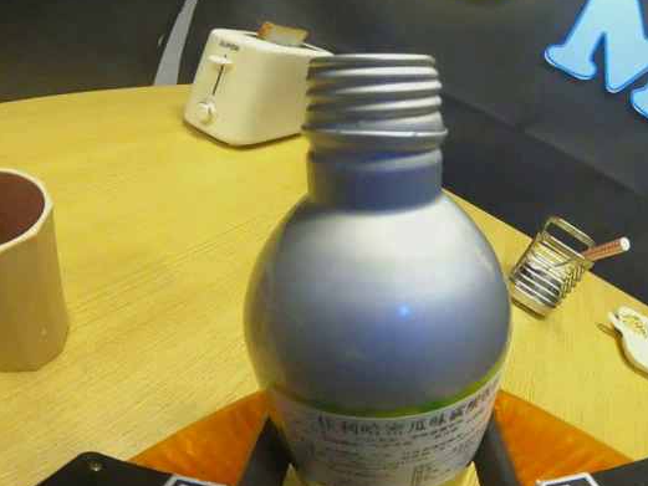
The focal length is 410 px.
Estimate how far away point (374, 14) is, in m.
0.77
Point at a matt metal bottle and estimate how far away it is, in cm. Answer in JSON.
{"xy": [379, 300], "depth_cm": 7.4}
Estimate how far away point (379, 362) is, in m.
0.07
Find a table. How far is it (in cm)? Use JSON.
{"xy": [139, 175], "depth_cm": 42.6}
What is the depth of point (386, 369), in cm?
7.3
